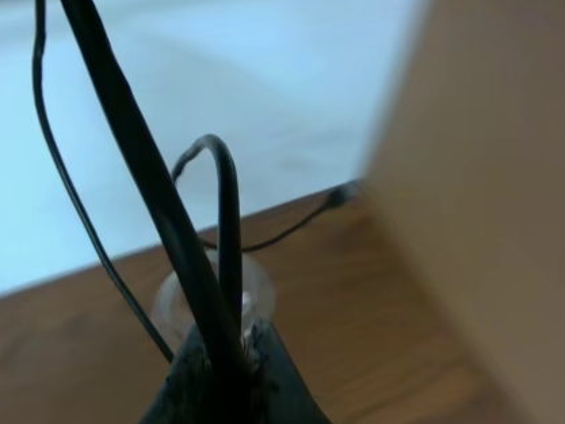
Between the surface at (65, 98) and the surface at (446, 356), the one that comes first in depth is the surface at (65, 98).
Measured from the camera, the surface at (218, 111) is 483 mm away.
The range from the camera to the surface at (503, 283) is 526 mm.
